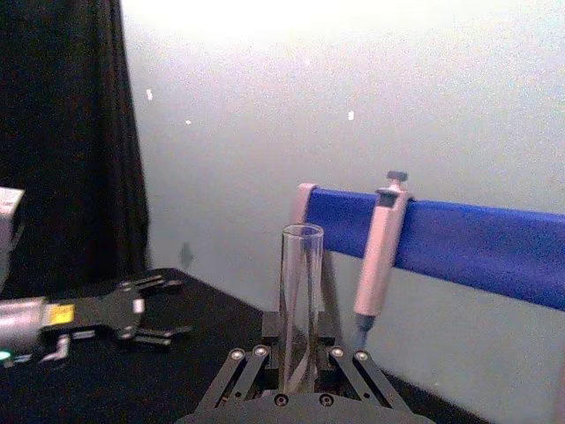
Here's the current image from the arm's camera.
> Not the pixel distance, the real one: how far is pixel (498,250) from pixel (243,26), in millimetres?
556 millimetres
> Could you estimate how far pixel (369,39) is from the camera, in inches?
17.8 inches
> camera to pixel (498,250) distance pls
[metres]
0.272 metres
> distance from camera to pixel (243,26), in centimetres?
61.8 centimetres
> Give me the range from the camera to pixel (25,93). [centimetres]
84.6 centimetres
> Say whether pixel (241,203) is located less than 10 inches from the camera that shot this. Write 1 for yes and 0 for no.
0
